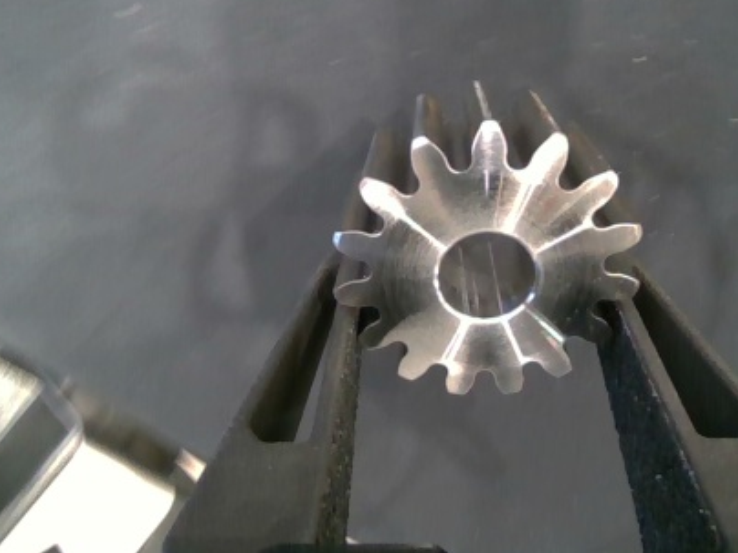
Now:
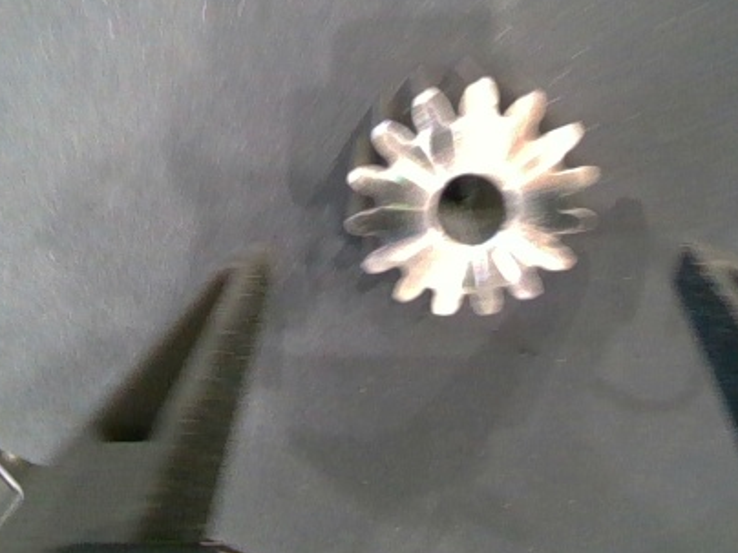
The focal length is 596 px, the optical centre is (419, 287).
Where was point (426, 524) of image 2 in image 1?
[447, 506]
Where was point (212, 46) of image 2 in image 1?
[346, 92]
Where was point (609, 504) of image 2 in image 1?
[608, 509]
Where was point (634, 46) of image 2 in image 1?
[709, 140]
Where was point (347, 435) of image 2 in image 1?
[395, 425]
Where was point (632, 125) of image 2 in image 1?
[694, 203]
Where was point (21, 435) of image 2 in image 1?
[109, 390]
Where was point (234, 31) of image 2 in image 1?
[368, 82]
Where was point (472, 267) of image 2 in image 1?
moved
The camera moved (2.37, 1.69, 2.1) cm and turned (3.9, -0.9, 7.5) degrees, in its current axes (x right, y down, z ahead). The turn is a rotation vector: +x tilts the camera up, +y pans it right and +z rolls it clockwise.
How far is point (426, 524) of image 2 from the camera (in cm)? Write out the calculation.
In image 1: (447, 506)
Lens distortion: small
Corrected for the turn = (447, 506) rotated by (-3.9, 0.9, -7.5) degrees = (489, 547)
Parallax in x = 489 - 426 = 63 px
Pixels from centre = 489 - 419 = 70 px
Depth = (focal length * move right - pixels from centre * move ahead) / parallax = (596 * 2.37 - 70 * 2.1) / 63 = (1412.52 - 147) / 63 = 1265.52 / 63 = 20.1 cm
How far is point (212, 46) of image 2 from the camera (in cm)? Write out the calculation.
In image 1: (346, 92)
Lens distortion: small
Corrected for the turn = (346, 92) rotated by (-3.9, 0.9, -7.5) degrees = (335, 147)
Parallax in x = 335 - 212 = 123 px
Pixels from centre = 335 - 419 = -84 px
Depth = (focal length * move right - pixels from centre * move ahead) / parallax = (596 * 2.37 - (-84) * 2.1) / 123 = (1412.52 - (-176.4)) / 123 = 1588.92 / 123 = 12.9 cm
